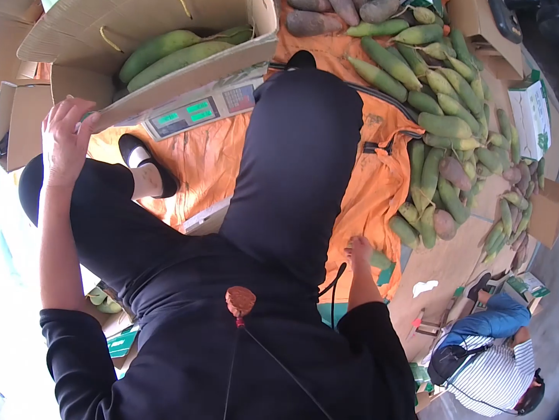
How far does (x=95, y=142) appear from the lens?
0.563 meters

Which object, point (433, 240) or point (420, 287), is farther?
point (420, 287)

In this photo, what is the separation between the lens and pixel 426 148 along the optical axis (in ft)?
2.075

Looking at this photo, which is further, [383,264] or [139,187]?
[383,264]

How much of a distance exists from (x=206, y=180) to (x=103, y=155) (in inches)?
14.41

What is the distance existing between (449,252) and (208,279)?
1.016 m

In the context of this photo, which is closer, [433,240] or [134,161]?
[134,161]

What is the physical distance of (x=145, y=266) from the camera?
338mm

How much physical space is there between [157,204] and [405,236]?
841 millimetres

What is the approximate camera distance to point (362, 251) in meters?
0.622

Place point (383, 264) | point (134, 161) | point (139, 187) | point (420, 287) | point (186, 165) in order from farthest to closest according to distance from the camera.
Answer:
point (420, 287), point (383, 264), point (186, 165), point (134, 161), point (139, 187)

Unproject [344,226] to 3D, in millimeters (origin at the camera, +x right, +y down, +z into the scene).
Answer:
(205, 53, 721)

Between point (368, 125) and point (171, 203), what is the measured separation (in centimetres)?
64.2

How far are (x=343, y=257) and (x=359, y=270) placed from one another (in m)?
0.250

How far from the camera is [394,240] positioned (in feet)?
2.567

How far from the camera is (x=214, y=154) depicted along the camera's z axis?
0.617 metres

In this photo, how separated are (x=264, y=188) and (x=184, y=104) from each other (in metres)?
0.408

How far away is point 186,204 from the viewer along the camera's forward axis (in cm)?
65.7

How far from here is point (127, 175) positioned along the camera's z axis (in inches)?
17.08

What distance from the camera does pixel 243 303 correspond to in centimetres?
25.3

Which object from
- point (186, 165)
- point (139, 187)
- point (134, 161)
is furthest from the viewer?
point (186, 165)

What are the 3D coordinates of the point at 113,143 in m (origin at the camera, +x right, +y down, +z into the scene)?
(-0.507, -0.204, 0.573)

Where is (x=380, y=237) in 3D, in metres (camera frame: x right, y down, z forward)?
(0.357, 0.096, 0.773)
